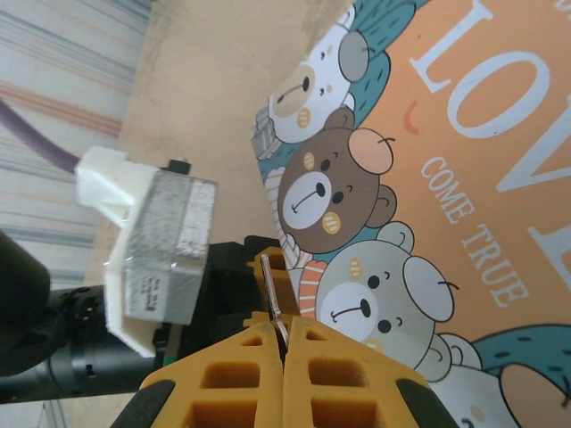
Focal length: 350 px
What depth does the camera see the surface at (x=107, y=56) at in centimeters?
I'd say 64.6 centimetres.
The surface at (x=335, y=301) — depth in centimeters?
Approximately 12.4 centimetres.
For the log: distance between the surface at (x=107, y=56) and the surface at (x=261, y=50) in centimeters?
I'd say 46.4 centimetres.
How do the surface at (x=261, y=50) and the surface at (x=180, y=372) compare, which is closer to the camera?
The surface at (x=180, y=372), it seems.
distance from camera to the surface at (x=238, y=377) in centimeters?
I'd estimate 7.4 centimetres.
Does the surface at (x=310, y=113) fall at a range of less than 40 centimetres from the camera? Write 1 for yes and 0 for no.
1
distance from the surface at (x=310, y=113) to the surface at (x=180, y=372) in centimeters?
About 11.4 centimetres apart.
